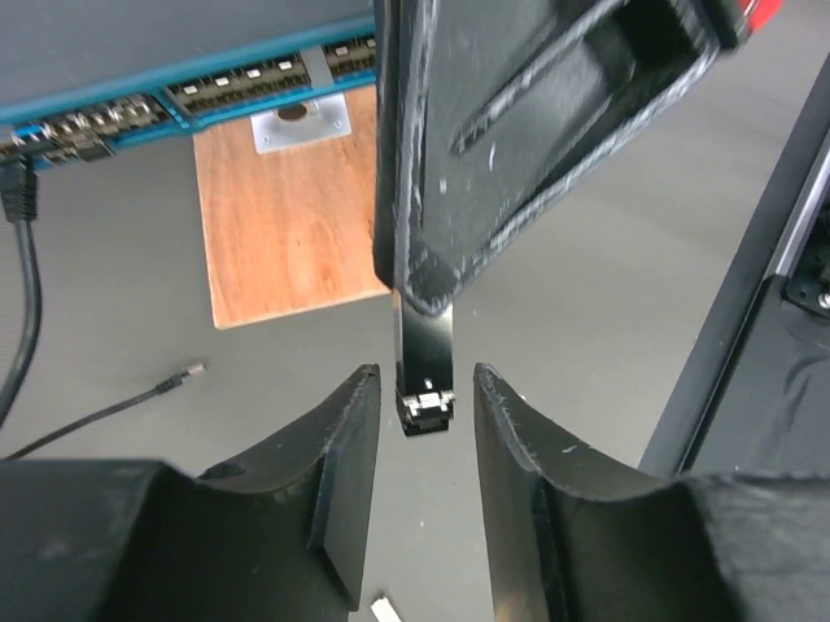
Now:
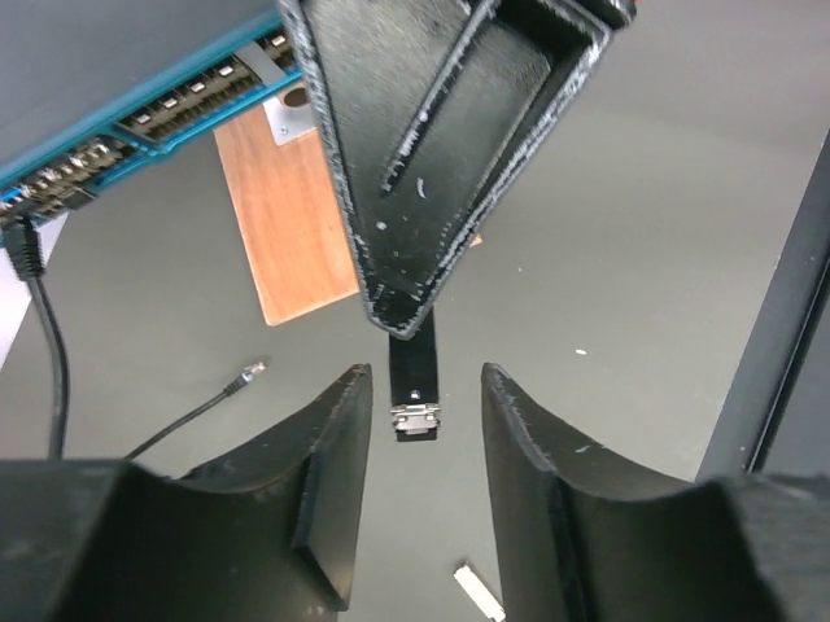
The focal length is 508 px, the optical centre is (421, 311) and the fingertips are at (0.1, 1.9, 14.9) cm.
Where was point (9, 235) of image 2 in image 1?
[7, 173]
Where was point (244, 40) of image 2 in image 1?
[314, 43]
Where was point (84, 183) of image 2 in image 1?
[107, 138]
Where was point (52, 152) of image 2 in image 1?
[91, 99]
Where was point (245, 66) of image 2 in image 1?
[303, 66]
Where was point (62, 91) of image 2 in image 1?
[118, 44]
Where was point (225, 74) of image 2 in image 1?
[283, 68]
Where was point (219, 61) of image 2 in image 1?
[284, 56]
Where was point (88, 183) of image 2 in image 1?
[109, 139]
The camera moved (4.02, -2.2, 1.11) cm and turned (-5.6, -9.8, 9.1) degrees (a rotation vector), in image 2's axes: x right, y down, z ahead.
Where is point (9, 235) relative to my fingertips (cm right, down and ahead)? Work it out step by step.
Match in image 1: (7, 173)
Lens distortion: small
Corrected for the turn = (7, 173) rotated by (5.6, 9.8, -9.1) degrees = (109, 193)
Disparity in x = 109 - 9 = 100 px
Pixels from centre = 109 - 421 = -312 px
Depth = (focal length × move right - pixels from centre × move ahead) / disparity = (508 × 4.02 - (-312) × 1.11) / 100 = (2042.16 - (-346.32)) / 100 = 2388.48 / 100 = 23.9 cm
Right of the camera ≈ -19.7 cm
Down from the camera ≈ -3.7 cm
From the fingertips = (right, down, depth) - fingertips = (-19.7, -3.7, 23.9) - (0.1, 1.9, 14.9) = (-19.8, -5.6, 9.0) cm
Is that point where the fingertips would close? no
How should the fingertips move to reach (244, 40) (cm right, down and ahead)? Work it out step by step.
Match in image 1: (314, 43)
Lens distortion: small
Corrected for the turn = (314, 43) rotated by (5.6, 9.8, -9.1) degrees = (353, -1)
Disparity in x = 353 - 244 = 109 px
Pixels from centre = 353 - 421 = -68 px
Depth = (focal length × move right - pixels from centre × move ahead) / disparity = (508 × 4.02 - (-68) × 1.11) / 109 = (2042.16 - (-75.48)) / 109 = 2117.64 / 109 = 19.4 cm
Right of the camera ≈ -6.9 cm
Down from the camera ≈ -10.5 cm
From the fingertips = (right, down, depth) - fingertips = (-6.9, -10.5, 19.4) - (0.1, 1.9, 14.9) = (-7.0, -12.4, 4.5) cm
Is that point where the fingertips would close? no
